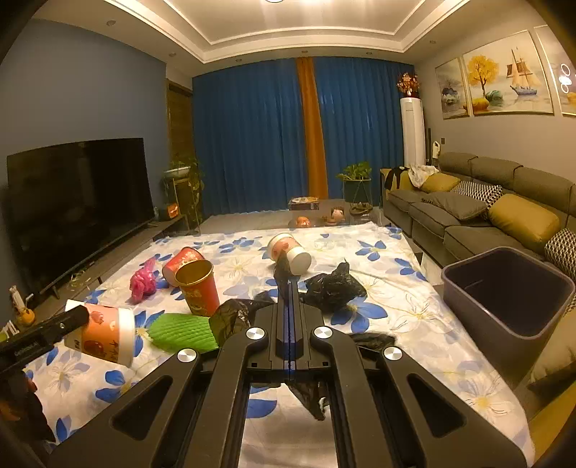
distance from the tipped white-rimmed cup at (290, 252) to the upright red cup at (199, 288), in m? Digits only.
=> 0.20
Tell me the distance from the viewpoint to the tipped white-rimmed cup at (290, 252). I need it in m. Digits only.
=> 0.44
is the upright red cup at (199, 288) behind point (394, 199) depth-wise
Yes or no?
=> No.
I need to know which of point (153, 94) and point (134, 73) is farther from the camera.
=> point (153, 94)
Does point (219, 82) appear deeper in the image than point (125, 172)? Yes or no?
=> Yes.
